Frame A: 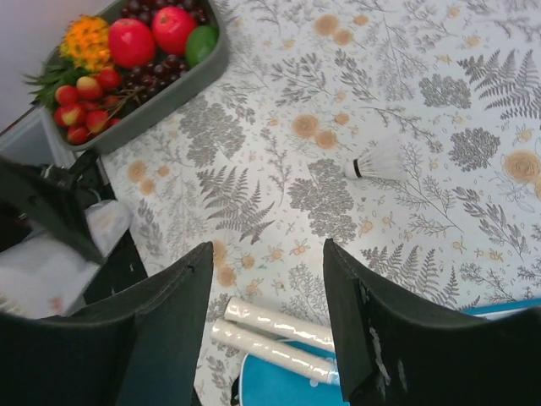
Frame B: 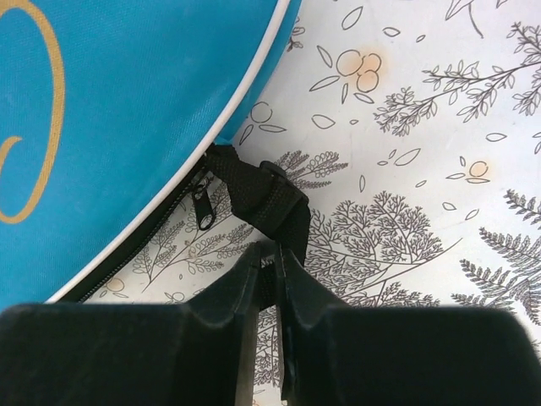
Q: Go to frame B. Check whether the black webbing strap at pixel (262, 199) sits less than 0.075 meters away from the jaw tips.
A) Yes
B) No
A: A
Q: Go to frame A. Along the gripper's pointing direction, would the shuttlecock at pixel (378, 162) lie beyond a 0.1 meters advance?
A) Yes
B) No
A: A
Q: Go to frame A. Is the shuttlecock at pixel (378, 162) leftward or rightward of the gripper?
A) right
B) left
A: A
